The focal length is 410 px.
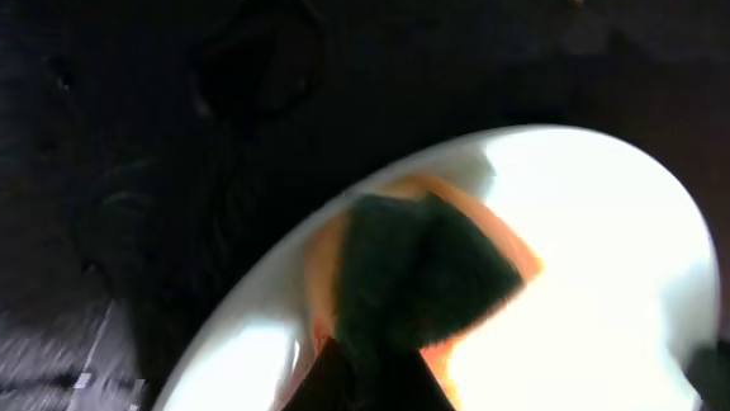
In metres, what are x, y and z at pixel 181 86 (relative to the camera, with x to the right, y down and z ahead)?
(-0.038, -0.024, 0.084)

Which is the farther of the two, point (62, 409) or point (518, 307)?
point (518, 307)

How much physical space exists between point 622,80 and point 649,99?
0.051 ft

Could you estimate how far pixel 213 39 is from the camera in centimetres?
8.4

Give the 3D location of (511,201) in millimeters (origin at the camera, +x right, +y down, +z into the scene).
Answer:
(45, -1, 125)

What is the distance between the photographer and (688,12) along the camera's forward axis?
0.132 meters

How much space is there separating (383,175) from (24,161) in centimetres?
7.4

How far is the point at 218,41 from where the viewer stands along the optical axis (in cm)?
8.4

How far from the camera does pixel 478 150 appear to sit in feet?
0.372

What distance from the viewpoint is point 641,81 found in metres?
0.132

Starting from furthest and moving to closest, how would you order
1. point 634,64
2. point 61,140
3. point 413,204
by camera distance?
1. point 634,64
2. point 413,204
3. point 61,140

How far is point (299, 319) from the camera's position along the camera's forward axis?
105mm

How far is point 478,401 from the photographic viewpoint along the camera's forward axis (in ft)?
0.468

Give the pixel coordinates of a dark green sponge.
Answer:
[417, 278]

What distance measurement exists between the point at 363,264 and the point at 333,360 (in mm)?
31

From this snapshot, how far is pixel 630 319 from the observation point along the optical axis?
159 mm

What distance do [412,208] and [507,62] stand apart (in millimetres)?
48

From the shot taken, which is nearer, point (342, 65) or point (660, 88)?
point (342, 65)
